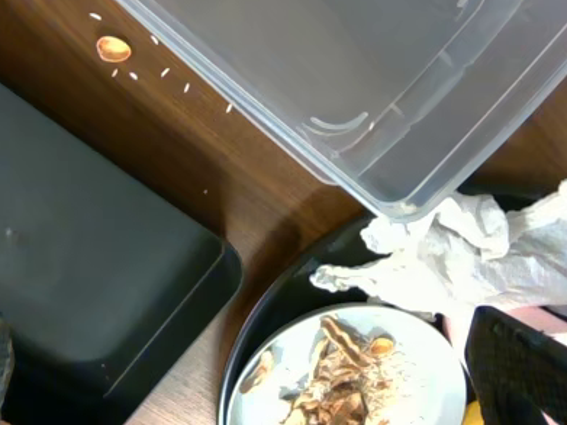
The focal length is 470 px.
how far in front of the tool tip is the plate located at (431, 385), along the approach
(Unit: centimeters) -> 18.4 centimeters from the fingertips.
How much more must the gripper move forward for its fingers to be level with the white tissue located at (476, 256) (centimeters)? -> Roughly 18.8 centimeters.
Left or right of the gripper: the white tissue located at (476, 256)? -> That's right.
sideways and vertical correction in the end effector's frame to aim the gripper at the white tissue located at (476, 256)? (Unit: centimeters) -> The sideways and vertical offset from the gripper's axis to the white tissue located at (476, 256) is 15.7 centimeters to the right and 12.1 centimeters down.
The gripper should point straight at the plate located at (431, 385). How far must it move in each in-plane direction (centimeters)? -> Roughly 14.7 centimeters to the right and 24.3 centimeters down.
